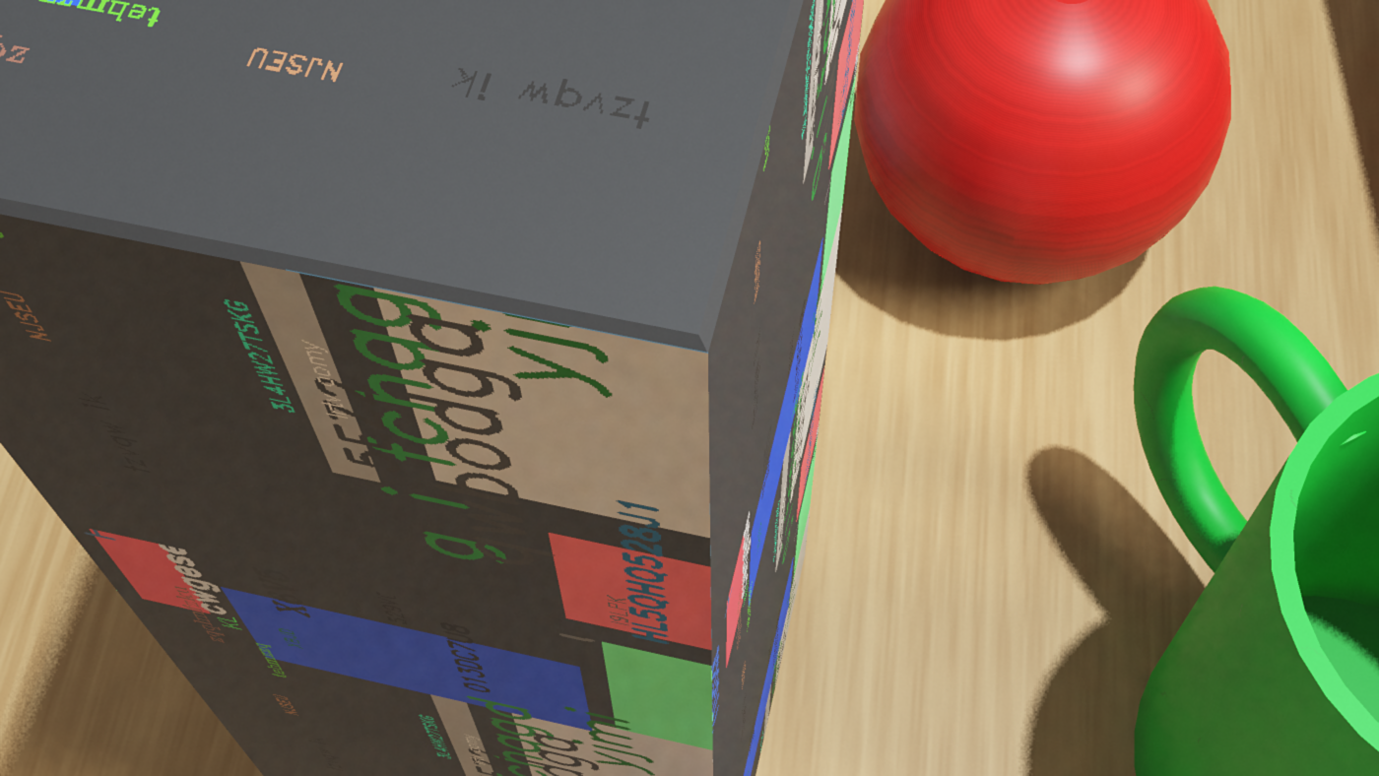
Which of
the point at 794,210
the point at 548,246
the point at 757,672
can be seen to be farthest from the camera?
the point at 757,672

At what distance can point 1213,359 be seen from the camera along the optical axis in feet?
1.109

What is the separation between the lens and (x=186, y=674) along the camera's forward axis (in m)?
0.209

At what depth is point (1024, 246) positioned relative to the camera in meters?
0.311

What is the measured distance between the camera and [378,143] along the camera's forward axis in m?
0.120

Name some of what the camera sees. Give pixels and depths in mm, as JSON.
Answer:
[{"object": "mug", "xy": [1251, 614], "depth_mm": 233}]

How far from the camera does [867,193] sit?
0.359 meters

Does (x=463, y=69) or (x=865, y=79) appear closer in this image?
(x=463, y=69)

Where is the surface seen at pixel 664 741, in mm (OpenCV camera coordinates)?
(-3, 39, 187)

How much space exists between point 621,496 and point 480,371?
0.019 metres

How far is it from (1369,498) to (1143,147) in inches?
2.81

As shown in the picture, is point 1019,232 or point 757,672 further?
point 1019,232

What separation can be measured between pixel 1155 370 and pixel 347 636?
156 mm

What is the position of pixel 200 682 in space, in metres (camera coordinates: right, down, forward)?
(-0.060, 0.036, 0.211)

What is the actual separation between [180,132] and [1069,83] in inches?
8.08

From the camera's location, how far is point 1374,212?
355 millimetres

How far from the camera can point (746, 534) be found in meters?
0.172

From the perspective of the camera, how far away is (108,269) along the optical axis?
0.121 m
